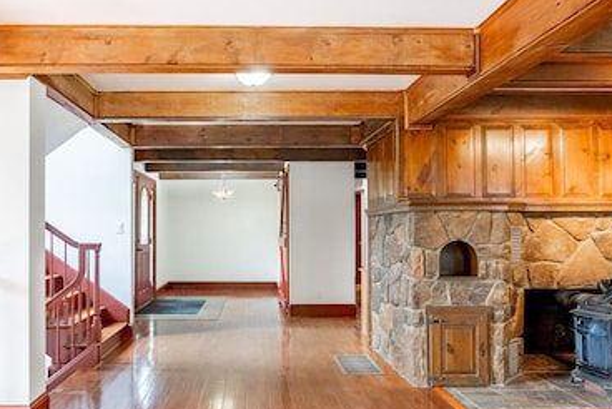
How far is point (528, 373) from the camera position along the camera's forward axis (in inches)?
208

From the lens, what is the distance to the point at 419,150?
4.92m

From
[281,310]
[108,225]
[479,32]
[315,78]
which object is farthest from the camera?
[281,310]

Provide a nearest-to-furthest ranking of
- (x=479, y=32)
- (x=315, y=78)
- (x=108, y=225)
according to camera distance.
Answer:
(x=479, y=32)
(x=315, y=78)
(x=108, y=225)

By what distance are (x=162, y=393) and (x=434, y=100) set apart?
9.89ft

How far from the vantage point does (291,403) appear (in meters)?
4.23

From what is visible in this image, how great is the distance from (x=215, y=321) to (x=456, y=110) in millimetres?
4655

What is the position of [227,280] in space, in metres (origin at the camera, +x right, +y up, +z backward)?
(-1.68, -1.60, -12.05)

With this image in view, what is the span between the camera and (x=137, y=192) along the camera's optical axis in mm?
8408

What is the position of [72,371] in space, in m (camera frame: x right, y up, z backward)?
(-2.04, -1.46, -4.87)

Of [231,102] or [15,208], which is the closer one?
[15,208]

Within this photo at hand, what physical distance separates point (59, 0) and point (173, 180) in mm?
8926

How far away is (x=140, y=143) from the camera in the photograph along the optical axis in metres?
6.62

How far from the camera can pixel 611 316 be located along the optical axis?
4.67m

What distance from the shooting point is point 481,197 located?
4964 mm

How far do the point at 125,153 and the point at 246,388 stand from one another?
3.49 meters

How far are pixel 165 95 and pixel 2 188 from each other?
1.72 metres

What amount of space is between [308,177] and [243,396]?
4.45 m

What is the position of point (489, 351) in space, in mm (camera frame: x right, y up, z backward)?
(1505, -1216, -4865)

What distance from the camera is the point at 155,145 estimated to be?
6.56 m

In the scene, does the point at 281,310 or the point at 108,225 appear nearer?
the point at 108,225

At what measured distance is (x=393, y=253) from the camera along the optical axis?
544cm

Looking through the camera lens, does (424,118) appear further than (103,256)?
No
